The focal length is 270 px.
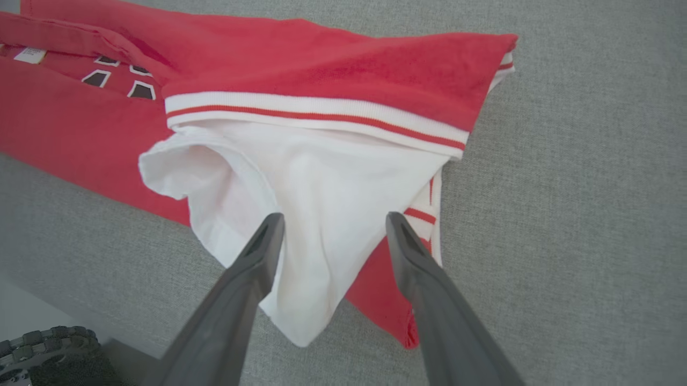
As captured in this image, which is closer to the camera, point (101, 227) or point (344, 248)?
point (344, 248)

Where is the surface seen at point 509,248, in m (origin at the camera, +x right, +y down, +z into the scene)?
(0.081, 0.028, 0.127)

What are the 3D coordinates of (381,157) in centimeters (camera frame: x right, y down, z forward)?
(1.9, -1.7, 13.0)

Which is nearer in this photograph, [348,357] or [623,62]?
[348,357]

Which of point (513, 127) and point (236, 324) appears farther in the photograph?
point (513, 127)

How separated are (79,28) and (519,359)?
13.56 inches

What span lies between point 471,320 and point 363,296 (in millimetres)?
61

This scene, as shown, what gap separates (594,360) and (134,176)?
25.9cm

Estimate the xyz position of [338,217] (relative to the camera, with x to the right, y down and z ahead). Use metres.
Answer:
(-0.002, 0.012, 0.124)

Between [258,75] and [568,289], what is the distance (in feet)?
0.60

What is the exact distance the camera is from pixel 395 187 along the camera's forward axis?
0.412ft

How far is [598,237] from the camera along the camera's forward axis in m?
0.12

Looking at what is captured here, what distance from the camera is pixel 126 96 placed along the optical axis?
0.581 feet

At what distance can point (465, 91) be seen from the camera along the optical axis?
0.424 feet

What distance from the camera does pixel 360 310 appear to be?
0.12 meters

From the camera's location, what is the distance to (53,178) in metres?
0.17

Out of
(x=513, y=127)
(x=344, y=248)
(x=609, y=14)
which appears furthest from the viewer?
(x=609, y=14)

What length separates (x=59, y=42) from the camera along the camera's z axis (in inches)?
7.56

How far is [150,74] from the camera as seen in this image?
18.4cm

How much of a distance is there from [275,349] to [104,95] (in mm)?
203

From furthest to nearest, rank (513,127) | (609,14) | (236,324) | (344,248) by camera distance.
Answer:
(609,14)
(513,127)
(344,248)
(236,324)

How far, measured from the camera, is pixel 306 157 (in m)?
0.13

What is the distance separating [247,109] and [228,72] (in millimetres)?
31
